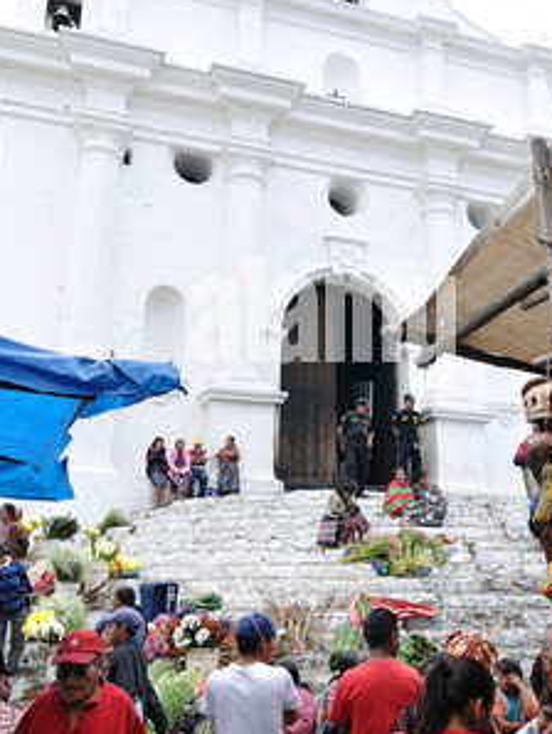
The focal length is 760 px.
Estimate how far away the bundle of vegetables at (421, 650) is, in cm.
600.4
